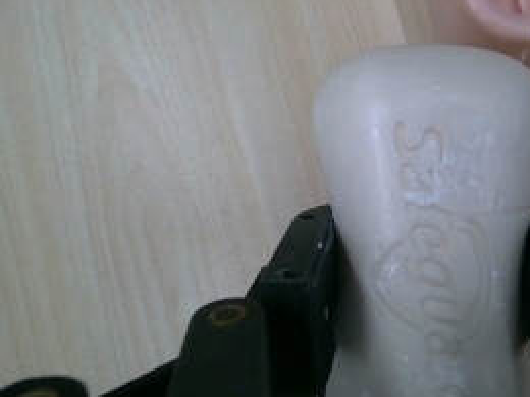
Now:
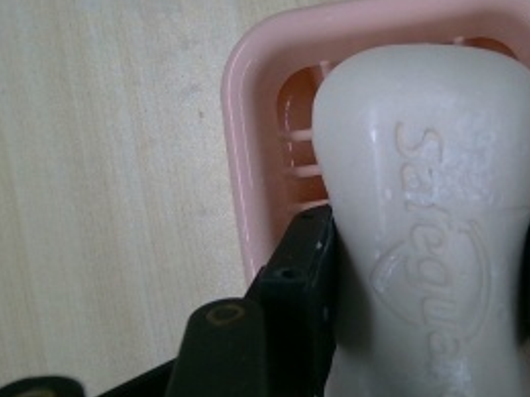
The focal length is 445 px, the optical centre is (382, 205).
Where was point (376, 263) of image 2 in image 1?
moved
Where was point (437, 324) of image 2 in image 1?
moved
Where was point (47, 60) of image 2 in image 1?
out of view
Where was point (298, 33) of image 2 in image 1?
out of view
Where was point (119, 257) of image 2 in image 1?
out of view
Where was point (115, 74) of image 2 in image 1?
out of view
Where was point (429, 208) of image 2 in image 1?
moved
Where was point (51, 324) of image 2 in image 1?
out of view
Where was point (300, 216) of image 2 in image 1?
on the gripper
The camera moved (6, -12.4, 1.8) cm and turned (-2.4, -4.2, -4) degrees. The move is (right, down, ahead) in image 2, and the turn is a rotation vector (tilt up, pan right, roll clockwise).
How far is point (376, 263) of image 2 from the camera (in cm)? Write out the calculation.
Same point in image 1: it moved, so can't triangulate
Depth by eye ≈ 7.6 cm
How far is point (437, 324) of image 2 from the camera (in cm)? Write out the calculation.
Same point in image 1: it moved, so can't triangulate
Depth by eye ≈ 7.4 cm
